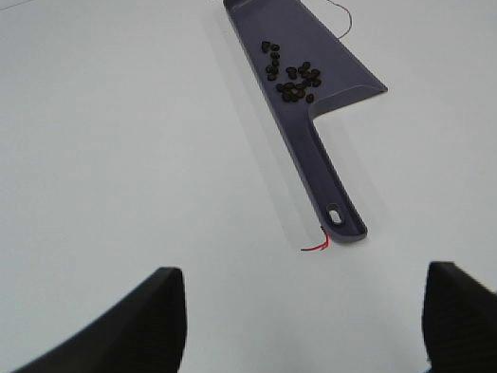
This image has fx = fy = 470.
<question>Where does the dustpan @ (303, 63) sit relative to the end effector, in its frame, along all three axes, in inches? Number only. Positive means right and down and forward.</question>
<answer>(0.3, -0.4, 15.0)</answer>
